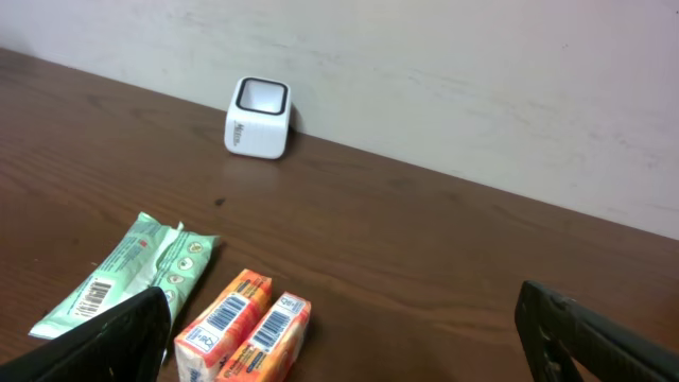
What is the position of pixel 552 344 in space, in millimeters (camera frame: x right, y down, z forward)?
(49, 35, 77)

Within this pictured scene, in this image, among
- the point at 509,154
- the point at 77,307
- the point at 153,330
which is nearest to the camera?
the point at 153,330

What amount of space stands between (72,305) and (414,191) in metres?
0.428

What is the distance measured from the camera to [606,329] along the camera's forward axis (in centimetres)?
6.7

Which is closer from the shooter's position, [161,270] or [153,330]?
[153,330]

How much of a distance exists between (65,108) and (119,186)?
244 millimetres

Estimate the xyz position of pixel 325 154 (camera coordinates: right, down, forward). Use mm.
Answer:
(-18, -58, 575)

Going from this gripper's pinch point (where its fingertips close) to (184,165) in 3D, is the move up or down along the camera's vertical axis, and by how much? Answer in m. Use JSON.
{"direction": "up", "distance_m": 0.067}

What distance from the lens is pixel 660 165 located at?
0.531m

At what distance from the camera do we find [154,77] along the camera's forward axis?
0.645 meters

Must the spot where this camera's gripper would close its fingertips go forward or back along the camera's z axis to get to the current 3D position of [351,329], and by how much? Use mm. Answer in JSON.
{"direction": "forward", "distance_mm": 198}

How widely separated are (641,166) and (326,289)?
0.550 m

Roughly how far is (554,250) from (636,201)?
0.751ft

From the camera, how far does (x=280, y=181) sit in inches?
18.60

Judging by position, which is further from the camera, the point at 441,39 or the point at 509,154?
the point at 509,154

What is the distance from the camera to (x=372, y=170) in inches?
22.08

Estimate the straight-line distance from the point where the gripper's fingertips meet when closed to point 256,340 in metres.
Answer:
0.135

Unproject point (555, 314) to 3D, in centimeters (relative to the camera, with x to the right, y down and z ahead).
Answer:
(5.0, 2.8, 7.7)

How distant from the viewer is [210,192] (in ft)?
1.368

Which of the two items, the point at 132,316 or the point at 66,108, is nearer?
the point at 132,316

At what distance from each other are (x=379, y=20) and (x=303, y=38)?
0.405 feet

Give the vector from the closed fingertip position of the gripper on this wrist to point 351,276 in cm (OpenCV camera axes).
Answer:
(1.6, 5.2, 25.2)

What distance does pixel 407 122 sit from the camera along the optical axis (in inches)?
22.95

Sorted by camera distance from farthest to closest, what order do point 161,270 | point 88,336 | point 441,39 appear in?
1. point 441,39
2. point 161,270
3. point 88,336

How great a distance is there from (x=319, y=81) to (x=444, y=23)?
8.32 inches

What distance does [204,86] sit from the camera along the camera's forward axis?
24.89 inches

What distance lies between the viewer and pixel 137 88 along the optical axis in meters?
0.648
